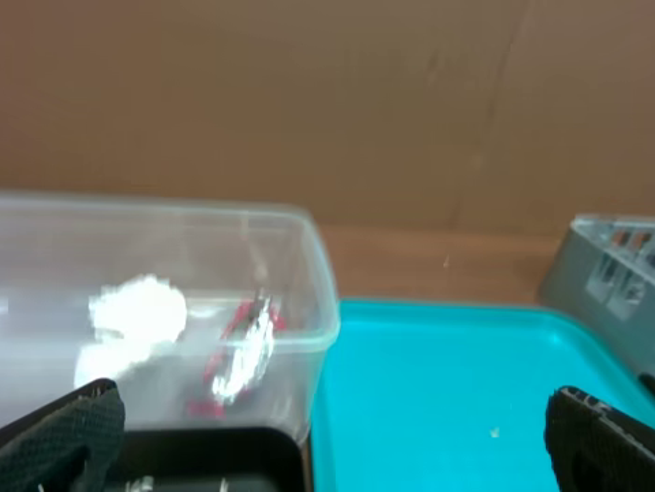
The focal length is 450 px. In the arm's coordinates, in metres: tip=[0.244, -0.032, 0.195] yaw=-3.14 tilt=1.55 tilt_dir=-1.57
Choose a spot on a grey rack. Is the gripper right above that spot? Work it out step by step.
Grey rack: at (633, 282)
Going straight down, the gripper lands: below the image
Gap right in the image ≈ 0.309 m
Gap up in the image ≈ 0.296 m
Image right, in the arm's axes = (cos(yaw), sin(yaw)) = (cos(-3.14), sin(-3.14)) = (-1.000, -0.002)
Image up, in the arm's axes = (-sin(yaw), cos(yaw)) = (0.002, -1.000)
Move = gap right × image right + gap up × image up = 0.309 × (-1.000, -0.002) + 0.296 × (0.002, -1.000) = (-0.308, -0.297) m
Goal = tip + move = (0.244, -0.032) + (-0.308, -0.297) = (-0.064, -0.329) m
Length of the move = √((-0.308)² + (-0.297)²) = 0.428 m
Lined up (within 0.02 m)? 0.428 ≥ 0.02, so no
